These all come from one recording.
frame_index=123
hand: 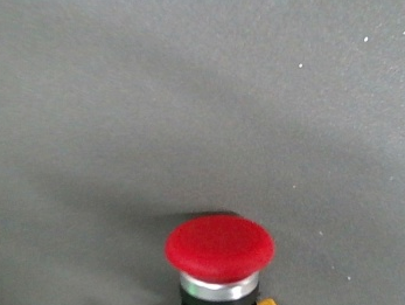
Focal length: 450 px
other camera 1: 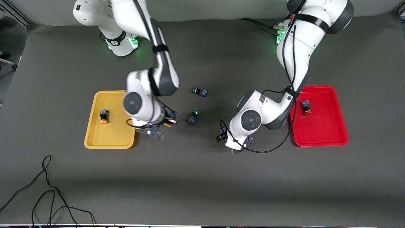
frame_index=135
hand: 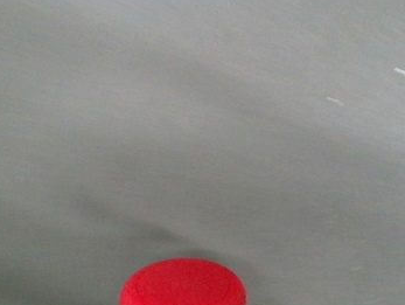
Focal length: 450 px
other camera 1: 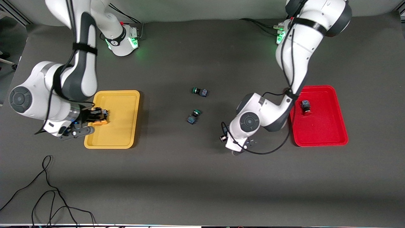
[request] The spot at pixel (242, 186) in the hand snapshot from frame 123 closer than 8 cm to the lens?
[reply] no
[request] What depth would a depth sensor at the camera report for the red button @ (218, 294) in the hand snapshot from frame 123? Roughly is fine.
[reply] About 15 cm from the camera.
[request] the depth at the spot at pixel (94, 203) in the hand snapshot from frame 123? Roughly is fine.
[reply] 17 cm.
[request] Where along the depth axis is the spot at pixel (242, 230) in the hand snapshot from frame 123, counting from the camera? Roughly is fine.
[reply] Roughly 16 cm from the viewpoint.
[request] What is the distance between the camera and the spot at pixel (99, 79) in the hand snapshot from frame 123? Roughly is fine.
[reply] Its depth is about 16 cm.
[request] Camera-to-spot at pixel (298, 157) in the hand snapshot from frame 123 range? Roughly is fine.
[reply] Depth: 17 cm.
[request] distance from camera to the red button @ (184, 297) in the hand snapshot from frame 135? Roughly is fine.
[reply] About 13 cm.
